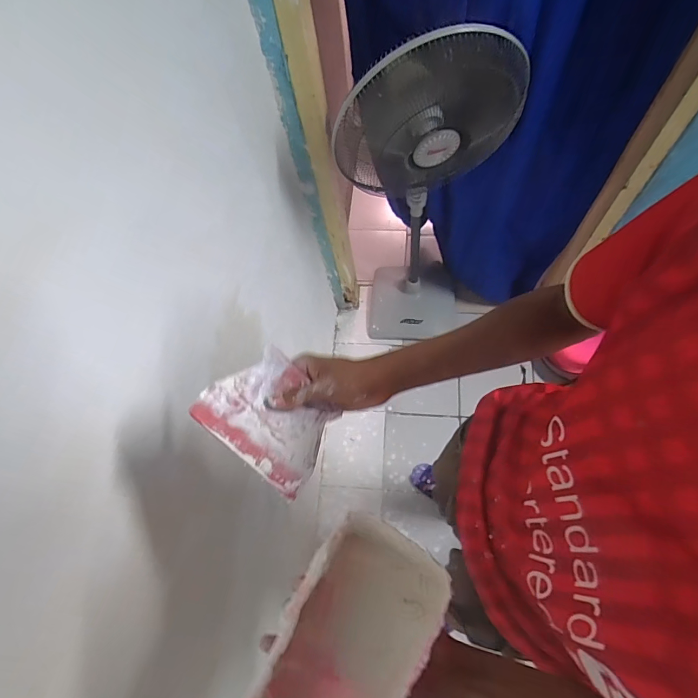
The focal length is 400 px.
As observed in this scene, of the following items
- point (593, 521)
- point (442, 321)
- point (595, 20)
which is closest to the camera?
point (593, 521)

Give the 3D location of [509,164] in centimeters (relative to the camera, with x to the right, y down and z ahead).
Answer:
(57.6, -65.8, 141.2)

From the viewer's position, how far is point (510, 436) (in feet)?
1.518

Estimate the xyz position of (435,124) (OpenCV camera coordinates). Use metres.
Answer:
(0.201, -0.519, 0.916)

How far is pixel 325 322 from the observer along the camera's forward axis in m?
2.021

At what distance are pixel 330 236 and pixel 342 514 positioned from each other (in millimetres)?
1079

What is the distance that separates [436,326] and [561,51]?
115.9cm

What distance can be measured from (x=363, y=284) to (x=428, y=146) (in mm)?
1191

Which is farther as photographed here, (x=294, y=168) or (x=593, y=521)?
(x=294, y=168)

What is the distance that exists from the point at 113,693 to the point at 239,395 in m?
0.896

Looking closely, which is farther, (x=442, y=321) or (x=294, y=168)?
(x=442, y=321)

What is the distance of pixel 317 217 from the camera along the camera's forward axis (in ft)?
4.717

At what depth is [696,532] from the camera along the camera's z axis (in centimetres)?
21.2

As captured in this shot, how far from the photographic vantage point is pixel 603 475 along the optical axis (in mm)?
283

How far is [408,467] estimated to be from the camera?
164.8 cm

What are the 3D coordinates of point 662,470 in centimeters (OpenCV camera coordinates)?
(18.3, 7.1, 23.1)

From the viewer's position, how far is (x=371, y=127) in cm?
90.4

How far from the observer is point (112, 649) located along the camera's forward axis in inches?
35.23

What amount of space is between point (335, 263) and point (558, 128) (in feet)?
3.029

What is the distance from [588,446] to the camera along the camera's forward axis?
297 millimetres

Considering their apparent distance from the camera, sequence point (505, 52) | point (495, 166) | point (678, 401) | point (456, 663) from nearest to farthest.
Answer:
point (678, 401) < point (456, 663) < point (505, 52) < point (495, 166)

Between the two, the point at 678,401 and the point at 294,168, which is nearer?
the point at 678,401

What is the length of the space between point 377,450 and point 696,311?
1.503 meters
